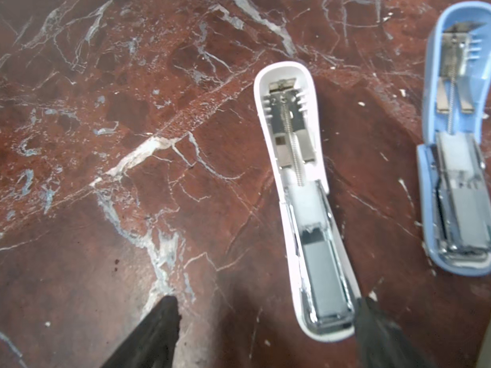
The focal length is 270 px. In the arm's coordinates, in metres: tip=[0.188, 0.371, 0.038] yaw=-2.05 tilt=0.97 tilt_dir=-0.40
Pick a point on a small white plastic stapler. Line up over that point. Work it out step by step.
Small white plastic stapler: pixel (304, 204)
Spot straight below the gripper: (267, 309)
Error right in the image ≈ 0.020 m
Error up in the image ≈ 0.038 m
Image right, in the arm's axes = (cos(yaw), sin(yaw)) = (cos(-2.05), sin(-2.05)) = (-0.461, -0.887)
Image up, in the arm's axes = (-sin(yaw), cos(yaw)) = (0.887, -0.461)
Move = error right × image right + error up × image up = 0.020 × (-0.461, -0.887) + 0.038 × (0.887, -0.461) = (0.024, -0.035) m
Target = tip + move = (0.188, 0.371) + (0.024, -0.035) = (0.212, 0.336) m
Length of the move = √(0.024² + (-0.035)²) = 0.042 m
Lined up already (within 0.02 m)? 0.042 ≥ 0.02, so no
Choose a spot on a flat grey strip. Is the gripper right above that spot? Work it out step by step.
Flat grey strip: pixel (323, 277)
Spot straight below the gripper: (267, 309)
Error right in the image ≈ 0.024 m
Error up in the image ≈ 0.009 m
Image right, in the arm's axes = (cos(yaw), sin(yaw)) = (cos(-2.05), sin(-2.05)) = (-0.461, -0.887)
Image up, in the arm's axes = (-sin(yaw), cos(yaw)) = (0.887, -0.461)
Move = error right × image right + error up × image up = 0.024 × (-0.461, -0.887) + 0.009 × (0.887, -0.461) = (-0.003, -0.025) m
Target = tip + move = (0.188, 0.371) + (-0.003, -0.025) = (0.185, 0.346) m
Length of the move = √((-0.003)² + (-0.025)²) = 0.025 m
Lined up (within 0.02 m)? 0.025 ≥ 0.02, so no
